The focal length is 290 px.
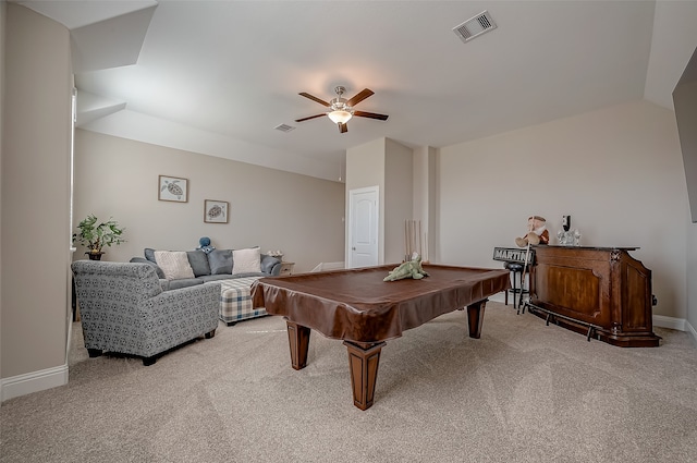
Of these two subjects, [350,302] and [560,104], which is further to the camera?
[560,104]

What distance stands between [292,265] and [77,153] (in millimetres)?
3689

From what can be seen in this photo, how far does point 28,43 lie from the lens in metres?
1.95

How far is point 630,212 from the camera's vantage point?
3848mm

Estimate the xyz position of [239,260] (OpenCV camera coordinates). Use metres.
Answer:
(-1.91, 0.51, 5.07)

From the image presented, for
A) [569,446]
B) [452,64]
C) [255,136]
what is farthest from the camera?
[255,136]

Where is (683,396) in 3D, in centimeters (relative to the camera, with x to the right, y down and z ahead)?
(224, 110, 195)

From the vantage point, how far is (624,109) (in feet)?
12.7

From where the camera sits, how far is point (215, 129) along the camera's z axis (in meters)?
4.93

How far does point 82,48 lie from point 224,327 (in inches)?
115

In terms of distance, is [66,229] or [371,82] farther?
[371,82]

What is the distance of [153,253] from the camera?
14.5ft

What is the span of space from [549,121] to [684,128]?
2436 mm

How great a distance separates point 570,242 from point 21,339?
535 centimetres

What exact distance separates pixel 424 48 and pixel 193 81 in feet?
8.57

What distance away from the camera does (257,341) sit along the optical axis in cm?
291

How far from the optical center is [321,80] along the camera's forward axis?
3320mm

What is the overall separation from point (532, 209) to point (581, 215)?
629 mm

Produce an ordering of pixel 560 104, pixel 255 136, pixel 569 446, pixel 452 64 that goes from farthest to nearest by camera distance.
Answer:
1. pixel 255 136
2. pixel 560 104
3. pixel 452 64
4. pixel 569 446

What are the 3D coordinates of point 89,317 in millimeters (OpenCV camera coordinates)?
(-2162, 719, 2432)

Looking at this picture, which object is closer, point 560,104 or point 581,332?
point 581,332

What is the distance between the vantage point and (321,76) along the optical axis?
128 inches

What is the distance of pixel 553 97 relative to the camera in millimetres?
3691
